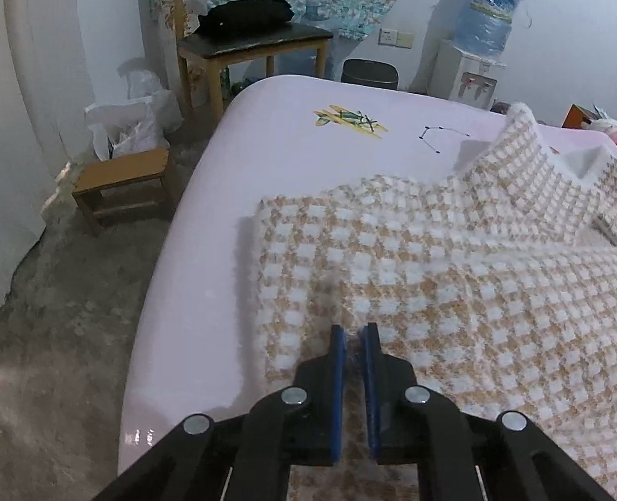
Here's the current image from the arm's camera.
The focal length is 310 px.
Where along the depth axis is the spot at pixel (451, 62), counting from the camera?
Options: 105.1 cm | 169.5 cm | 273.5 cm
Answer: 105.1 cm
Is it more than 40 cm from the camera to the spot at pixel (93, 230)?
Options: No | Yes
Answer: Yes
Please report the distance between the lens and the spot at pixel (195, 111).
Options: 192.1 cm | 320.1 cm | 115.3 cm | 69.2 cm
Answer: 115.3 cm
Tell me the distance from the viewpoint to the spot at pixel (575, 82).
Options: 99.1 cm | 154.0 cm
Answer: 99.1 cm
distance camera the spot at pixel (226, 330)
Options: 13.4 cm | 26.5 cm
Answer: 13.4 cm
